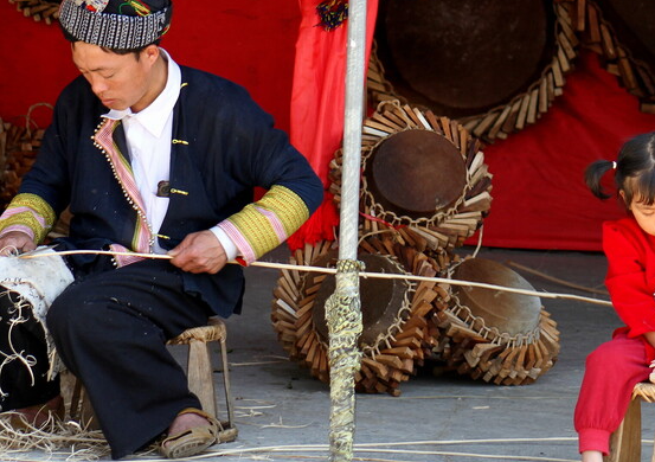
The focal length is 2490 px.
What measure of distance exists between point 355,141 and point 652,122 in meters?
7.30

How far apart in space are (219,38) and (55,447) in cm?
722

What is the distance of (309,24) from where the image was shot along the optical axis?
8.57 metres

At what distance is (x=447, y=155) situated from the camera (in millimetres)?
8568

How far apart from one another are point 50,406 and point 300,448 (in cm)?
76

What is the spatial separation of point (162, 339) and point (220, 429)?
0.48m

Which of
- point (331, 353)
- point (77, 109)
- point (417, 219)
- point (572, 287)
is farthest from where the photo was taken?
point (572, 287)

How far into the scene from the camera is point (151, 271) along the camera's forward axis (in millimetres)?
6753

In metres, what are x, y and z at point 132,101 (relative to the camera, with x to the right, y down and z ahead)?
(-0.54, -0.36, 6.86)

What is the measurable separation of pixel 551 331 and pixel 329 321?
3.03 meters

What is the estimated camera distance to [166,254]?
22.6 feet

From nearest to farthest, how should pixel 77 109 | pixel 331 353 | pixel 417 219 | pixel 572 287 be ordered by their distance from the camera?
1. pixel 331 353
2. pixel 77 109
3. pixel 417 219
4. pixel 572 287

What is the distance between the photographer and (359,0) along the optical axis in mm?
5558

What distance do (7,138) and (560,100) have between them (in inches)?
124

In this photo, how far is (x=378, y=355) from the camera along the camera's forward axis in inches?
322

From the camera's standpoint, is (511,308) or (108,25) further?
(511,308)

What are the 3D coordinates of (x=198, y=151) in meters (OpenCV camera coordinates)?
(-0.36, -0.22, 6.98)

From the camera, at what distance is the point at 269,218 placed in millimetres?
6747

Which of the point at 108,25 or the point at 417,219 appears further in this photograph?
the point at 417,219

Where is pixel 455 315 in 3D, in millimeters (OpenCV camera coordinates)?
(439, 290, 8528)

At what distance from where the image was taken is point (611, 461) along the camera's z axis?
580 centimetres

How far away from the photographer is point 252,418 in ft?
24.9
